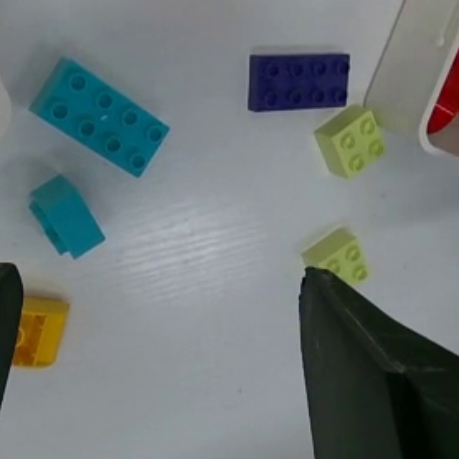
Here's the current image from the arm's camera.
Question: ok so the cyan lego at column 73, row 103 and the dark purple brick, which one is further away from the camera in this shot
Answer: The dark purple brick.

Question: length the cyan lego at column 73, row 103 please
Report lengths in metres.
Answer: Around 0.065 metres.

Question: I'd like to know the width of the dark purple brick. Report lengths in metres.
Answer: Around 0.031 metres.

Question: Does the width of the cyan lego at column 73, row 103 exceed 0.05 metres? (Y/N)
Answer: N.

